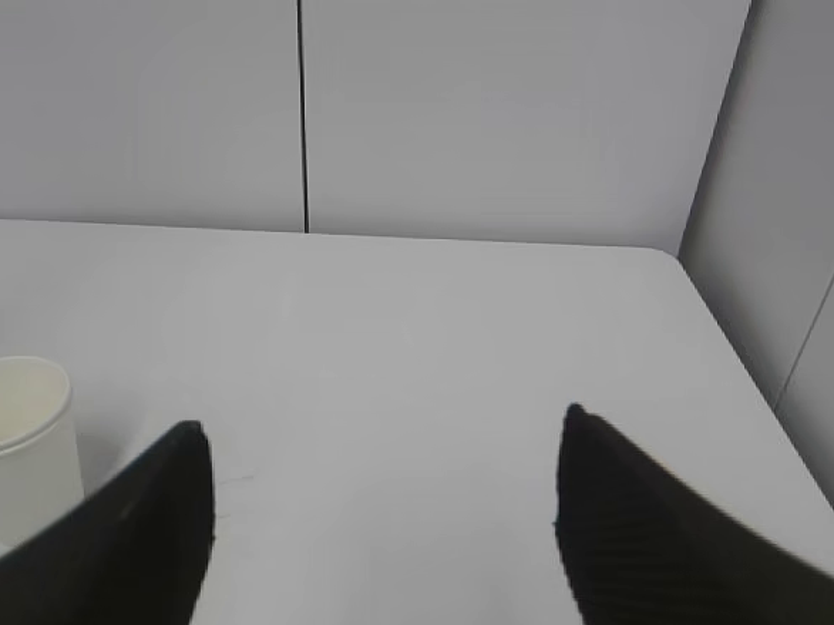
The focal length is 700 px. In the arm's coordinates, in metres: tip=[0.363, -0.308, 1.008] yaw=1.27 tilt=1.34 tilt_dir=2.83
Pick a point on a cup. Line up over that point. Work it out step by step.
Cup: at (9, 446)
Where the gripper would land: below the picture
Gap right in the picture ~ -0.170 m
Gap up in the picture ~ 0.159 m
Picture right, in the arm's axes = (cos(yaw), sin(yaw)) = (cos(1.27), sin(1.27)) = (0.296, 0.955)
Picture up, in the arm's axes = (-sin(yaw), cos(yaw)) = (-0.955, 0.296)
Move = gap right * picture right + gap up * picture up = -0.170 * (0.296, 0.955) + 0.159 * (-0.955, 0.296) = (-0.202, -0.115) m
Goal = tip + move = (0.363, -0.308) + (-0.202, -0.115) = (0.161, -0.423) m
Length of the move = sqrt((-0.202)**2 + (-0.115)**2) = 0.232 m
Lined up to begin with (within 0.02 m)? 0.232 >= 0.02, so no
